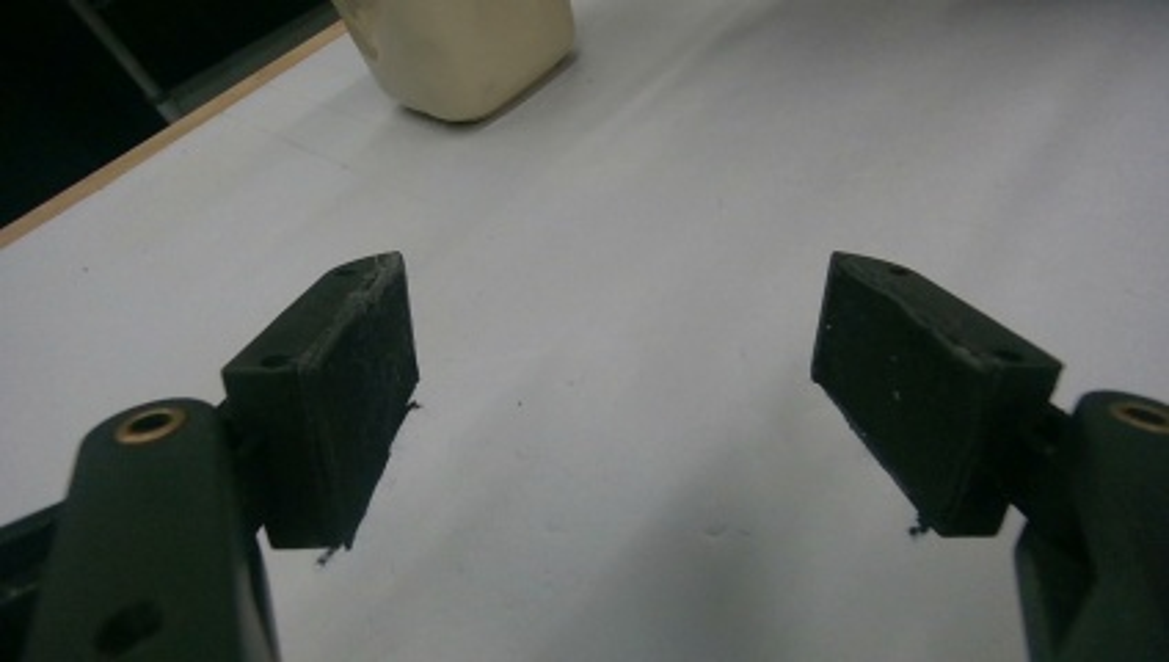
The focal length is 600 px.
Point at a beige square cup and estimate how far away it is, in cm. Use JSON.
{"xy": [456, 53], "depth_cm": 23.9}
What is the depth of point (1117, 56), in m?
0.19
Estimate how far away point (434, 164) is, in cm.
25.7
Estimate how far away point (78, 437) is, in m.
0.20
